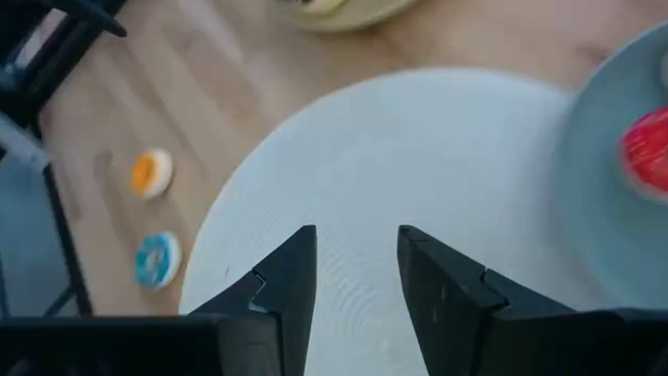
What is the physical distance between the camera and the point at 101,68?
1.522 feet

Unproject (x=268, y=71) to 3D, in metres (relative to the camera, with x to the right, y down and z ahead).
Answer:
(-0.061, -0.110, 0.326)

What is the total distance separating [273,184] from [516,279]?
0.616 feet

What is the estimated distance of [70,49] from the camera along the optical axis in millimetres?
490

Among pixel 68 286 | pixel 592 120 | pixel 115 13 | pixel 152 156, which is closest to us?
pixel 592 120

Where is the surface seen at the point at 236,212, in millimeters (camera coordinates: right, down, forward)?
(-84, 21, 299)

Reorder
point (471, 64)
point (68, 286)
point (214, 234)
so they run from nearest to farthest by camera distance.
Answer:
point (471, 64) → point (214, 234) → point (68, 286)

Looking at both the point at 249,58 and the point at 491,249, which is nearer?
the point at 491,249

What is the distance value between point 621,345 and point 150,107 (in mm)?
444

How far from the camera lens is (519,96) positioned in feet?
0.730

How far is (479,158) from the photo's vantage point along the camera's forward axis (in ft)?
0.734

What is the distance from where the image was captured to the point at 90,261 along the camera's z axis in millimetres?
370

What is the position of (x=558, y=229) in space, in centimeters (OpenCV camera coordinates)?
(12.6, 2.3, 19.6)

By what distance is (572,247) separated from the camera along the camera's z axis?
7.51 inches

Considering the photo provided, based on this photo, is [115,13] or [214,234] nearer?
[214,234]

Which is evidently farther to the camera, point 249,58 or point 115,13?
point 115,13

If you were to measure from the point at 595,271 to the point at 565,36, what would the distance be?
146 mm

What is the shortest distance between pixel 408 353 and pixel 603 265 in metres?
0.116

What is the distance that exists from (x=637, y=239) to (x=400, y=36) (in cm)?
20.2

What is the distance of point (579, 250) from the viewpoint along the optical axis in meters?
0.186

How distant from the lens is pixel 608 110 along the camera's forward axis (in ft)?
0.642

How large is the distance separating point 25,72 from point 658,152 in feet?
2.399

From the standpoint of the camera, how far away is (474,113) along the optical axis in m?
0.232
